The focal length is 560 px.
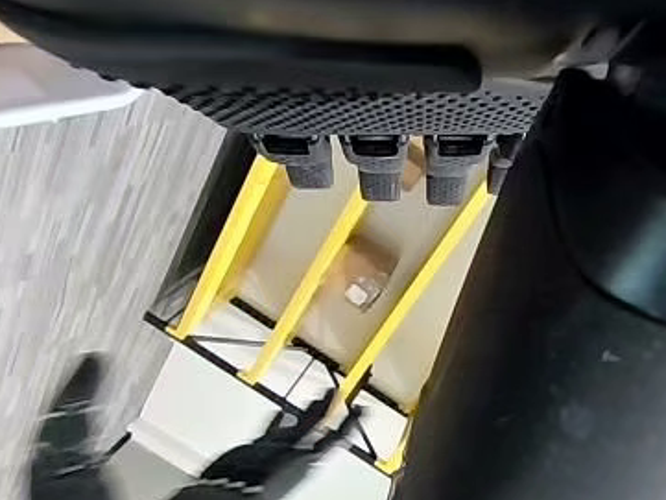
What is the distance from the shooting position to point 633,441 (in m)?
0.065

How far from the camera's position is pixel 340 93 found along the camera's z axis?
7.9 cm

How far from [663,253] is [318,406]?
1.111ft

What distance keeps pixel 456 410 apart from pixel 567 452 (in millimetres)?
17

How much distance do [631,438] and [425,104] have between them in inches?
2.25

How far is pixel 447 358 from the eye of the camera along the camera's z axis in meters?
0.084

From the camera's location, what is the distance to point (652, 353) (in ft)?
0.196

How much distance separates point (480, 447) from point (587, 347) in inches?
0.93

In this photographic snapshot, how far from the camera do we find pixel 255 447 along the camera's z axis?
13.54 inches

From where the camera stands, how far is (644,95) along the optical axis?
54 mm

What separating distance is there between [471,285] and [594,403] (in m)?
0.023

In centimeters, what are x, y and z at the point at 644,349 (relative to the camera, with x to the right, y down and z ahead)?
(3.6, 1.2, 6.0)

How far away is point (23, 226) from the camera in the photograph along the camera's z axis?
1446mm

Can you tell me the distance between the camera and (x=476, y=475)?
0.259 feet

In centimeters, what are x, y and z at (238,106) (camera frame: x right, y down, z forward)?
(-1.5, -2.3, 9.3)

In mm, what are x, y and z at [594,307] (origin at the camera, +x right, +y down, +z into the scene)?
(30, 7, 60)

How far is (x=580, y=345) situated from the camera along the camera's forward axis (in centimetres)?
6.3
